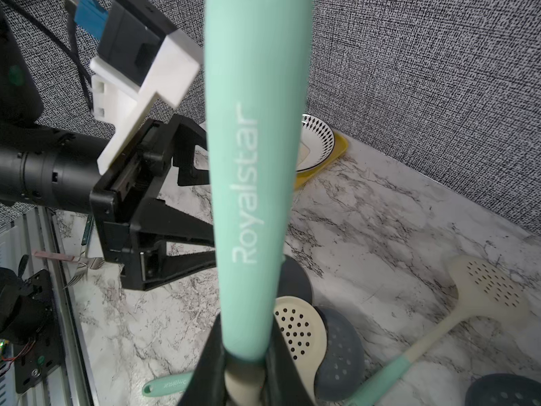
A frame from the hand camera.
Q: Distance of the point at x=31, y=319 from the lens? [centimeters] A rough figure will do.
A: 36
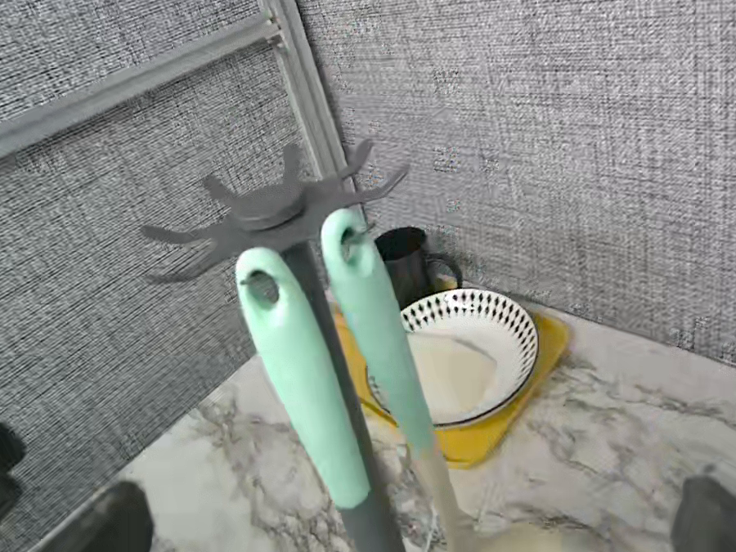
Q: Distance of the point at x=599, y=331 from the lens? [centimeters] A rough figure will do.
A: 67
